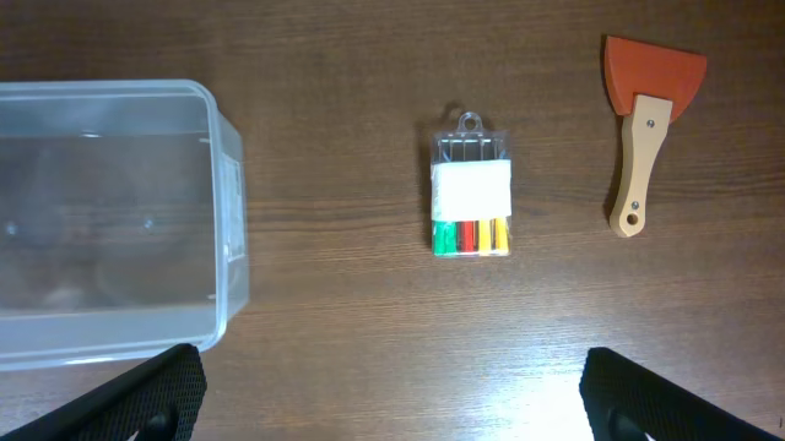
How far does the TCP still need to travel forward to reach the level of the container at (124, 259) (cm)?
It's 24 centimeters.

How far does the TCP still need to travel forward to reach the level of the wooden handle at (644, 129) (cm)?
It's 29 centimeters.

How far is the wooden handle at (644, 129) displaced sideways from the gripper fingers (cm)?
23 centimeters to the right to line up with the wooden handle at (644, 129).

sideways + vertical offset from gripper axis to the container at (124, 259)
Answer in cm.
Aligning the claw with the container at (124, 259) in the gripper's frame takes 24 centimeters to the left and 11 centimeters down.

